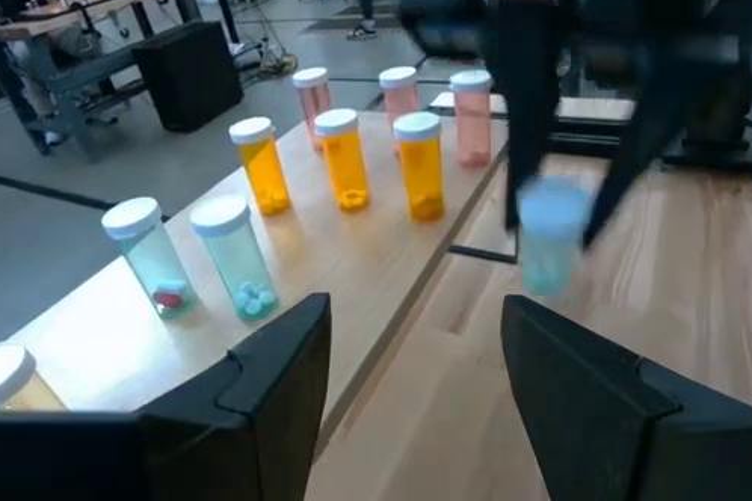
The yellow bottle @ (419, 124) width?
2.2 cm.
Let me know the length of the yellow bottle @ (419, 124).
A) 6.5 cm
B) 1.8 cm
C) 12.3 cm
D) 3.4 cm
A) 6.5 cm
